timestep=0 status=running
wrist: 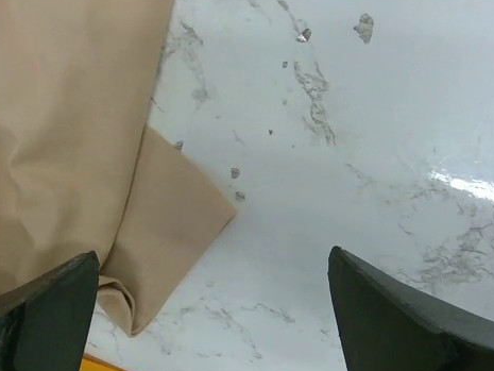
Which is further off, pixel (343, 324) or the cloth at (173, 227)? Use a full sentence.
Between pixel (343, 324) and the cloth at (173, 227), the object deeper in the scene is the cloth at (173, 227).
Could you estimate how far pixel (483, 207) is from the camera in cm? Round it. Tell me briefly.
Looking through the camera, pixel (483, 207) is about 18 centimeters away.
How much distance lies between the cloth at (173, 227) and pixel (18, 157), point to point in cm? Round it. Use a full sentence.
The distance separating the cloth at (173, 227) and pixel (18, 157) is roughly 11 centimeters.
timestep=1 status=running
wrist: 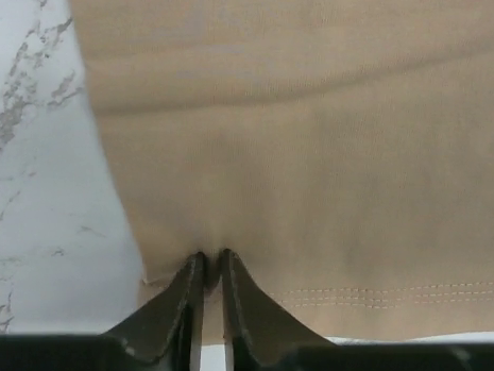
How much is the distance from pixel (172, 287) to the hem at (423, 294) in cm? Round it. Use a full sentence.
Pixel (172, 287) and the hem at (423, 294) sit about 10 centimeters from each other.
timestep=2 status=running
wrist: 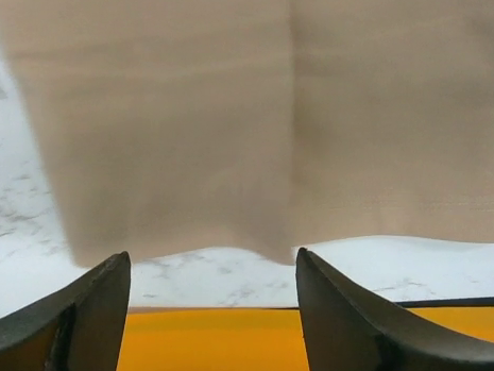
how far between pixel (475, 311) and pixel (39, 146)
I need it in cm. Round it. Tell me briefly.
The distance of pixel (475, 311) from pixel (39, 146) is about 25 centimeters.
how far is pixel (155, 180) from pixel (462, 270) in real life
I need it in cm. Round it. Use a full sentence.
The actual distance between pixel (462, 270) and pixel (155, 180) is close to 17 centimeters.
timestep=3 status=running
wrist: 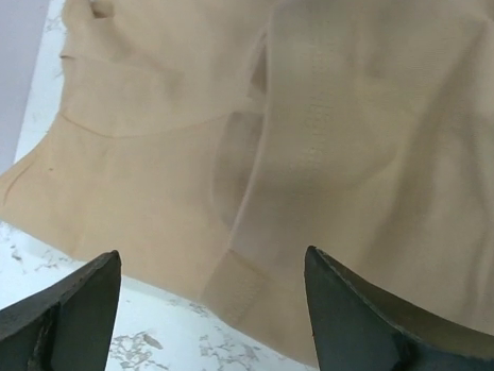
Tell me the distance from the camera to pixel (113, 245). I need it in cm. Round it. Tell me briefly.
The image puts pixel (113, 245) at a depth of 28 centimeters.
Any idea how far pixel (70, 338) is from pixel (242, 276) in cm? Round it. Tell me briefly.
Going straight from pixel (70, 338) to pixel (242, 276) covers 12 centimeters.
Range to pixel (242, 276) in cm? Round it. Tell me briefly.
Measured from the camera, pixel (242, 276) is 21 centimeters away.
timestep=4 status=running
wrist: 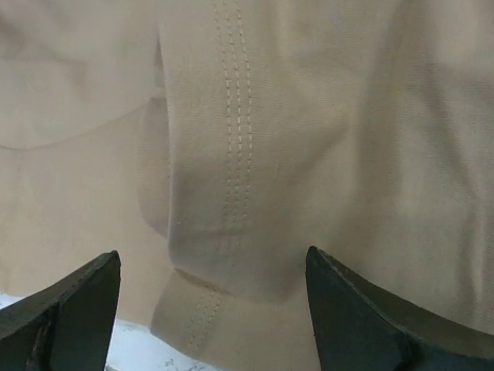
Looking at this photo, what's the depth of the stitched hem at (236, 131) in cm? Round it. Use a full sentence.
The estimated depth of the stitched hem at (236, 131) from the camera is 13 centimeters.
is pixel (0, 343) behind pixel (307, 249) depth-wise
no
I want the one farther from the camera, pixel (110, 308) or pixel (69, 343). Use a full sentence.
Between pixel (110, 308) and pixel (69, 343), the more distant from the lens is pixel (110, 308).
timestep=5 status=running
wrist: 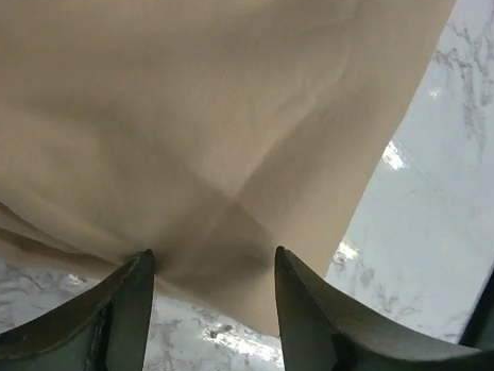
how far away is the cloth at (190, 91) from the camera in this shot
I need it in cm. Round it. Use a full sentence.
The distance between the camera and the cloth at (190, 91) comes out to 13 centimeters.
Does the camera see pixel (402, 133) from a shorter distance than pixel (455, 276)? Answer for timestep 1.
yes
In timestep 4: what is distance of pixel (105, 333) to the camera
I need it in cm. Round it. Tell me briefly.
The camera depth at pixel (105, 333) is 13 centimeters.
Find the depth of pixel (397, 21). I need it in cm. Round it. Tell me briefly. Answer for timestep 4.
The camera depth at pixel (397, 21) is 14 centimeters.
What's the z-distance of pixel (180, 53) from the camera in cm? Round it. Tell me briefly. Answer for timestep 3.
The distance from the camera to pixel (180, 53) is 28 centimeters.
